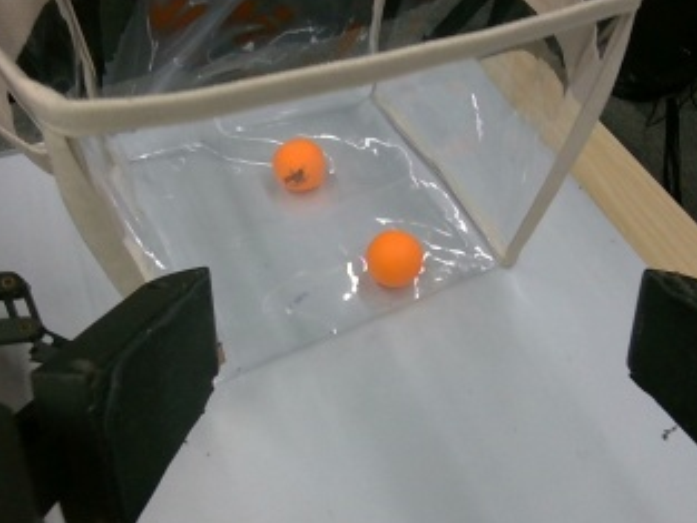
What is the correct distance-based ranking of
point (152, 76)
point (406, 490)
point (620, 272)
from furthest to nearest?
point (620, 272), point (152, 76), point (406, 490)

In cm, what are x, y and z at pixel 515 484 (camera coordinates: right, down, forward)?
(10.2, 13.6, 28.9)

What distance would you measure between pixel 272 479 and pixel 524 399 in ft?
0.55

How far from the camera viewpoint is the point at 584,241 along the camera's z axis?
0.38 meters

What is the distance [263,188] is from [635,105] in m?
1.47

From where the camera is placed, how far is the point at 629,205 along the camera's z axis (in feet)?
1.41

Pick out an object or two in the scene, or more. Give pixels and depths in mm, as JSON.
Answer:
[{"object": "balls", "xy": [299, 165], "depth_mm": 389}, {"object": "bag", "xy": [299, 79], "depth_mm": 149}]

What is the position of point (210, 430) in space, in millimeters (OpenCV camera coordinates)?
(-83, 103, 299)

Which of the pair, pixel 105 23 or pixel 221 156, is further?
pixel 221 156

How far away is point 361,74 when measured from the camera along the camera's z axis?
156mm

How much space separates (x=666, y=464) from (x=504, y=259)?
171 mm

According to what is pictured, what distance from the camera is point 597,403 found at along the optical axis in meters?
0.32

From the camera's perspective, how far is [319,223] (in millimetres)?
380

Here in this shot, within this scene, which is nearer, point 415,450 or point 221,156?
point 415,450

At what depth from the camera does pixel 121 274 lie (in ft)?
0.60

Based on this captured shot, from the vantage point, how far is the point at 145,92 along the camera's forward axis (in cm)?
34.9

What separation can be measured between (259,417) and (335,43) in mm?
299

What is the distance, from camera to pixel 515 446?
301mm
